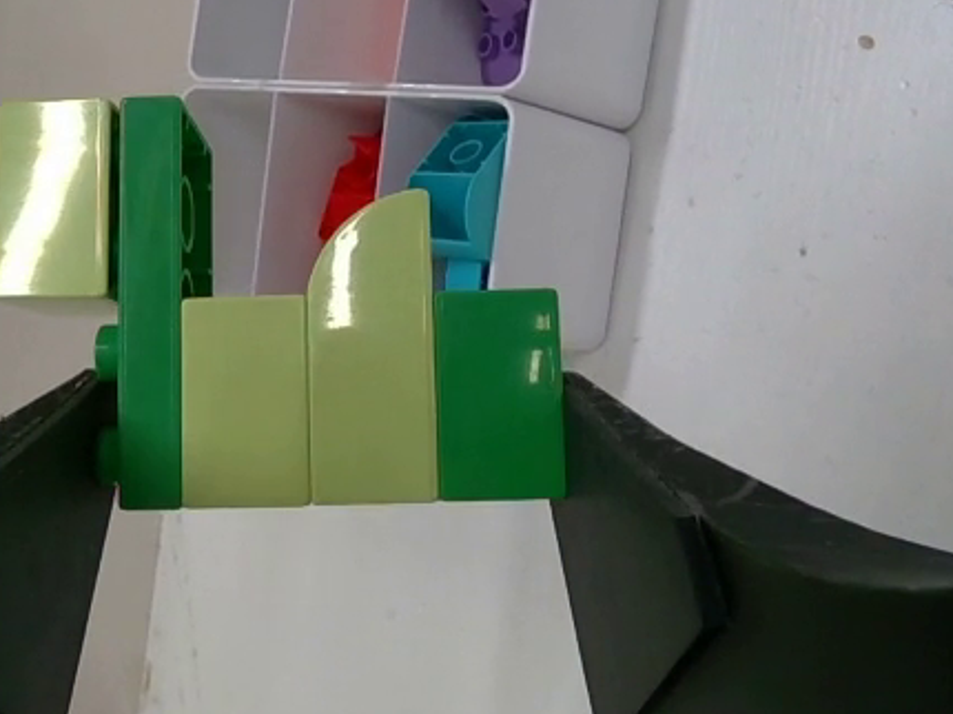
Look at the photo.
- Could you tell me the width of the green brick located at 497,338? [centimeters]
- Roughly 2 cm.
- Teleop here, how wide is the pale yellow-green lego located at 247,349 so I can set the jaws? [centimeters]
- Roughly 2 cm.
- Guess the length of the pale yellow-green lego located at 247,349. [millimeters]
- Roughly 30 mm.
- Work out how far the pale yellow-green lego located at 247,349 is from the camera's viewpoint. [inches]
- Roughly 5 in.
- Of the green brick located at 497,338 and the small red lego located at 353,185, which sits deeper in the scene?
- The small red lego.
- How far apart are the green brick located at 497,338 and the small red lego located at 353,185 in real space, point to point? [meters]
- Roughly 0.24 m.
